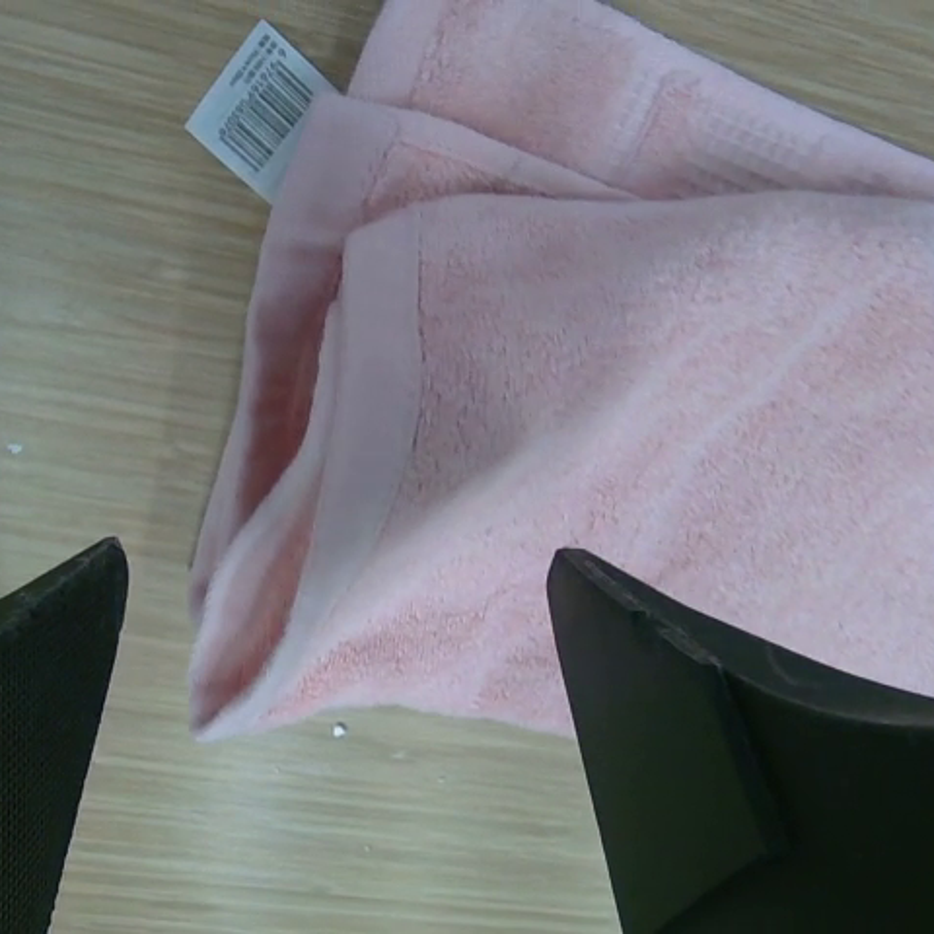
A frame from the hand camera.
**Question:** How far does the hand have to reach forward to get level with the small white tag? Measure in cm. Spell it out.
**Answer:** Nine centimetres.

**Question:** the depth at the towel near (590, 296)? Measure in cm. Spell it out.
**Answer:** Eighteen centimetres.

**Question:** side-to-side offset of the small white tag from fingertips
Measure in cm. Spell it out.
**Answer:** Two centimetres to the left.

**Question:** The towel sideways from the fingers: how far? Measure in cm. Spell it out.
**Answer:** Six centimetres to the right.

